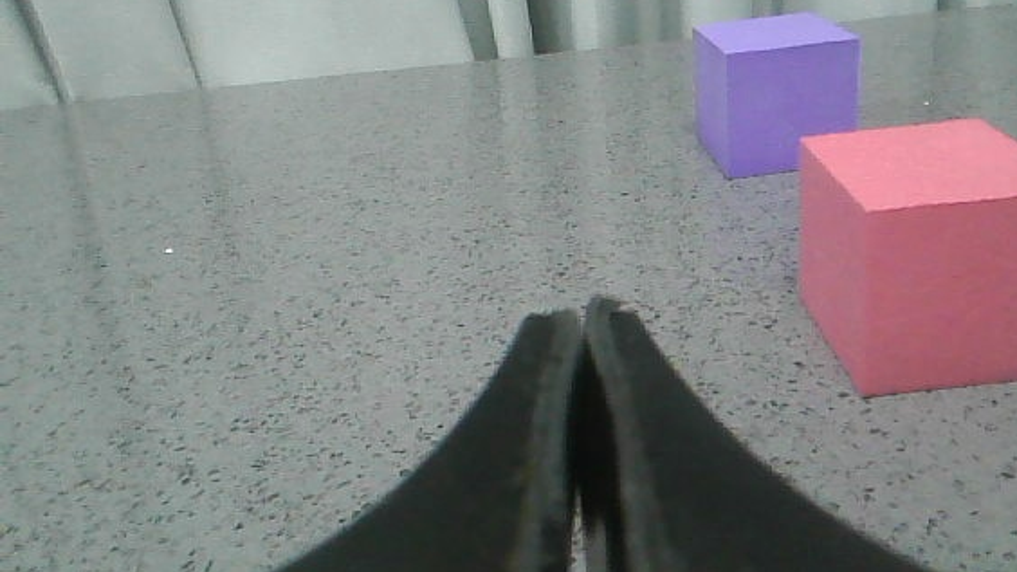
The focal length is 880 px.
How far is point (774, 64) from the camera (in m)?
0.39
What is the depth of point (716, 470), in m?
0.07
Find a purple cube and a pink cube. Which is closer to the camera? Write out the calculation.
Purple cube: pixel (776, 74), depth ≈ 38.9 cm
Pink cube: pixel (943, 231), depth ≈ 23.4 cm
Comparison: 23.4 < 38.9
Answer: pink cube
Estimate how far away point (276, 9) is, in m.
0.63
